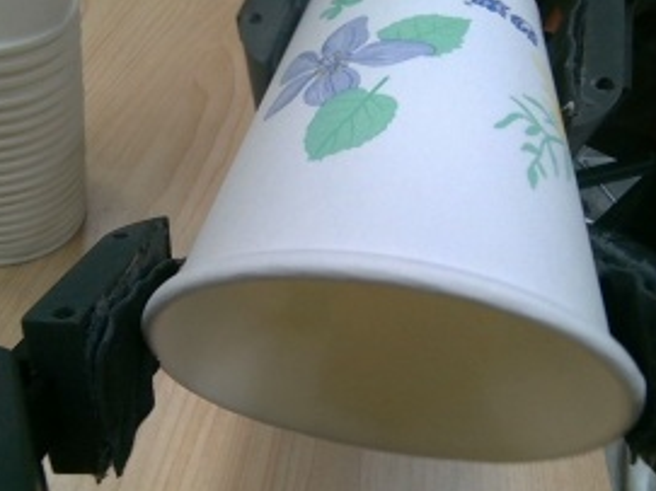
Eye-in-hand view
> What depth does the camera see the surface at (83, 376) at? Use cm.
6.6
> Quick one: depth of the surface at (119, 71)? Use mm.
315
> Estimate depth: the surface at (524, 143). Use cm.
6.5
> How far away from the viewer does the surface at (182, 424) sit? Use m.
0.196
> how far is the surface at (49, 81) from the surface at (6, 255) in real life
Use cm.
8.2
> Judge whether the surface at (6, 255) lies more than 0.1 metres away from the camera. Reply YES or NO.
YES.
